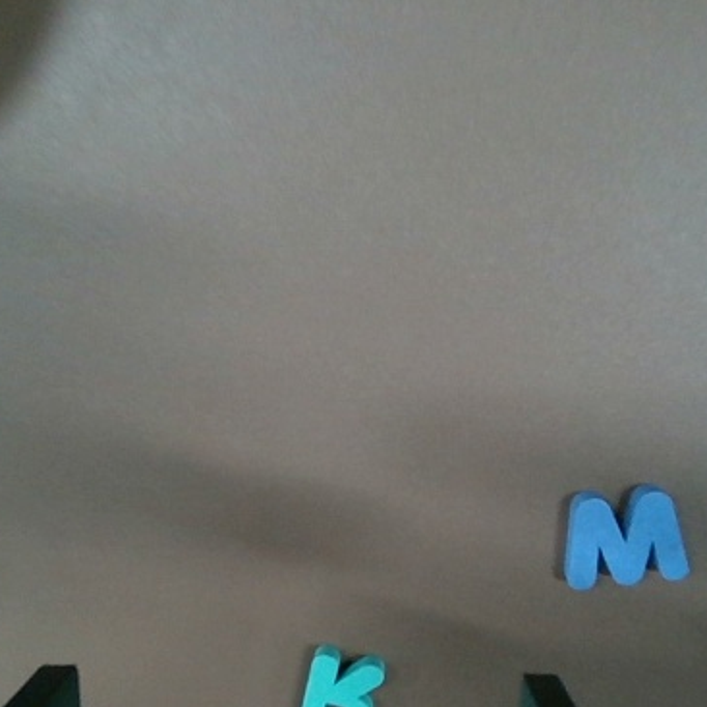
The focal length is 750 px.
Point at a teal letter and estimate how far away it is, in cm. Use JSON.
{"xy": [339, 696], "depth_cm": 26.0}
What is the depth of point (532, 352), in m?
0.236
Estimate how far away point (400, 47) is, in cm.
21.9
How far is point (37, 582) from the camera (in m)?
0.268
